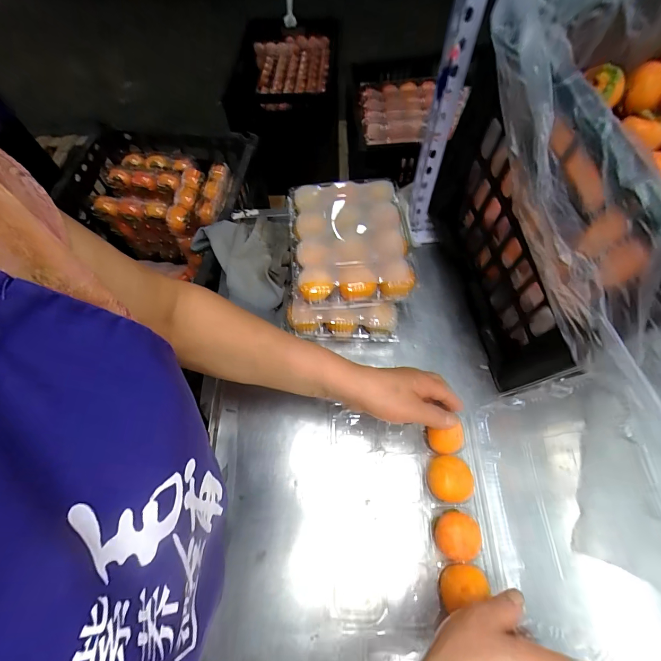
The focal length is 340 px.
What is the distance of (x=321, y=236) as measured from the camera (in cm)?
47.7

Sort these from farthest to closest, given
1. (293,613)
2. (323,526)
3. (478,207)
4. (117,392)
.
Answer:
(478,207)
(323,526)
(293,613)
(117,392)

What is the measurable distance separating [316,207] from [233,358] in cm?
27.0

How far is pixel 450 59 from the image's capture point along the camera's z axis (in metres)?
0.357

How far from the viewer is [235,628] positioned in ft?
1.133

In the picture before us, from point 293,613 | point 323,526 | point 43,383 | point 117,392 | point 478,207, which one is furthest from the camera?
point 478,207

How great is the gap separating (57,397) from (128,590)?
10.5cm

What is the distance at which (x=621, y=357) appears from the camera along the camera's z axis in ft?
0.858

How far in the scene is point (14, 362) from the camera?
6.24 inches

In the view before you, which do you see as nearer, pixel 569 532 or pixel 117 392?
pixel 117 392

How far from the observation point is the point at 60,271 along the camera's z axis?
0.593 feet

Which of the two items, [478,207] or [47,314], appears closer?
[47,314]

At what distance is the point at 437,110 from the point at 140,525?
0.492 metres

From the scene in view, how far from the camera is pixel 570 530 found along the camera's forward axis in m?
0.392

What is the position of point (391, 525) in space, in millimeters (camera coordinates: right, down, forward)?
(70, 226, 396)

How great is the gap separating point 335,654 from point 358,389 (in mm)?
269

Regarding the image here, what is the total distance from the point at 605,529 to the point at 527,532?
86 millimetres

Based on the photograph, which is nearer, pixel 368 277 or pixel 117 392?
pixel 117 392

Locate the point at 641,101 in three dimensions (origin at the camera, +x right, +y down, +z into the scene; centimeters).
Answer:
(34.1, -25.1, 37.5)

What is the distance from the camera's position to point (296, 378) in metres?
0.355

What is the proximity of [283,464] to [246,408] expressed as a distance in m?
0.090

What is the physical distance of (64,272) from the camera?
18.2 cm

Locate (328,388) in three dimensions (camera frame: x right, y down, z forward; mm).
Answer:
(-2, 60, 354)
